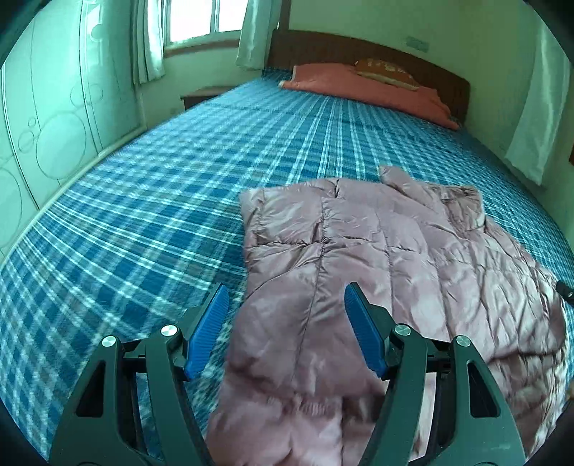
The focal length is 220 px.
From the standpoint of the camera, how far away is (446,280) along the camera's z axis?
0.483 feet

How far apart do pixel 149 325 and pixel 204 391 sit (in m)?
0.065

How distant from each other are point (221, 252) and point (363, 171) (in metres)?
0.252

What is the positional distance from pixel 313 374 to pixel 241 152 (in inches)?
12.65

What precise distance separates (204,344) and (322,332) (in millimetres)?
66

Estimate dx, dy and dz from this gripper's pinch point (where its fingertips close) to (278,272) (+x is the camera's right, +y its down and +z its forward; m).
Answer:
(-0.005, -0.011, 0.011)

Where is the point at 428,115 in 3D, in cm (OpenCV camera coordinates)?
(76.3, -64.2, 88.8)

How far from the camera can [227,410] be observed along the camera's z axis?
0.090 meters

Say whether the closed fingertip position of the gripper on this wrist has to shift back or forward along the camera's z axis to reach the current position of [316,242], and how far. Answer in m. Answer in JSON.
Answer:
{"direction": "forward", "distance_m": 0.029}

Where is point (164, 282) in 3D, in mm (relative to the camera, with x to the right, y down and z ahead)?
(-103, 40, 163)

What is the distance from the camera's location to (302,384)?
0.098 metres

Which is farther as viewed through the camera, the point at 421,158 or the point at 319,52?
the point at 319,52

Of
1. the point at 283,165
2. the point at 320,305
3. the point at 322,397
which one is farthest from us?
the point at 283,165

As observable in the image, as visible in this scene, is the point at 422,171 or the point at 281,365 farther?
the point at 422,171

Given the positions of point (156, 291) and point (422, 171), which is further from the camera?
point (422, 171)

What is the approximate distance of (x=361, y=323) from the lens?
88mm

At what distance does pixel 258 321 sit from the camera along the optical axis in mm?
121

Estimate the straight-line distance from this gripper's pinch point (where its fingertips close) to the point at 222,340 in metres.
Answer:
0.059

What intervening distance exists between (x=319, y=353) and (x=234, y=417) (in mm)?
60

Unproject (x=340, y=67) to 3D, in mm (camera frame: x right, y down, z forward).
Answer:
(318, -985, 1014)

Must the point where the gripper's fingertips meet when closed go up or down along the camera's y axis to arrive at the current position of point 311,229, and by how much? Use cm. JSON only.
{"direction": "up", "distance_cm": 3.9}

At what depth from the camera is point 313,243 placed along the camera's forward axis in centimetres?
15.8

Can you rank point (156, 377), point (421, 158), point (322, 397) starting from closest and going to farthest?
point (156, 377) < point (322, 397) < point (421, 158)

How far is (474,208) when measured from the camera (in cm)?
23.8

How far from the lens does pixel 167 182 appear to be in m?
0.263

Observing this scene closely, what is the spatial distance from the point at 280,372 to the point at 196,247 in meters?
0.135

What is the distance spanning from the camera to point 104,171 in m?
0.279
